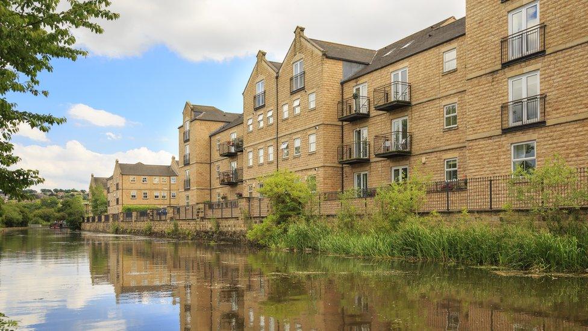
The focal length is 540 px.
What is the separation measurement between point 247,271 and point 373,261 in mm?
4791

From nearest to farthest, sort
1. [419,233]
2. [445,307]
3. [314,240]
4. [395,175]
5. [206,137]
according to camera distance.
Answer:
[445,307]
[419,233]
[314,240]
[395,175]
[206,137]

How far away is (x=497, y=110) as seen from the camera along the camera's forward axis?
71.2 feet

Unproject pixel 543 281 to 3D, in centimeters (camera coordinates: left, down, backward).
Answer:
(-603, 281, -1295)

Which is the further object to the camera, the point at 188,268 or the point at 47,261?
the point at 47,261

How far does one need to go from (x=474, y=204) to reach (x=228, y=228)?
19154 mm

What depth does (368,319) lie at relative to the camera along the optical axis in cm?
870

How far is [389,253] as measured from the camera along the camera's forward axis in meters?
20.0

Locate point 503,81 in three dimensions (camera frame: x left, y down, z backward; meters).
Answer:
(-8.42, -3.37, -21.53)

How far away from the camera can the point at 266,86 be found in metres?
39.9

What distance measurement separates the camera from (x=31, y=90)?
9719 millimetres

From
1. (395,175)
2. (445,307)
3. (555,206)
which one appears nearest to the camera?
(445,307)

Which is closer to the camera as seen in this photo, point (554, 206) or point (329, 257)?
point (554, 206)

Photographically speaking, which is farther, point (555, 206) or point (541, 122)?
point (541, 122)

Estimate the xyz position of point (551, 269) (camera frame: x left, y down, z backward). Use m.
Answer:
(-7.06, 2.86, -14.67)

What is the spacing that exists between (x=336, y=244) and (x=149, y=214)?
34962mm

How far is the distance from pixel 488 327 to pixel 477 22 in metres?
17.5

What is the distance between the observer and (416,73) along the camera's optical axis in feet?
92.1

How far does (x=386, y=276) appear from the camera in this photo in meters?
14.5

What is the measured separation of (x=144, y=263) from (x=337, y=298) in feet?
39.1

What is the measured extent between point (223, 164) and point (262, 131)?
11.6 meters

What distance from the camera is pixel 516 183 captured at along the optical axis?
58.5 ft

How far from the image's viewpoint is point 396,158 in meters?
29.2
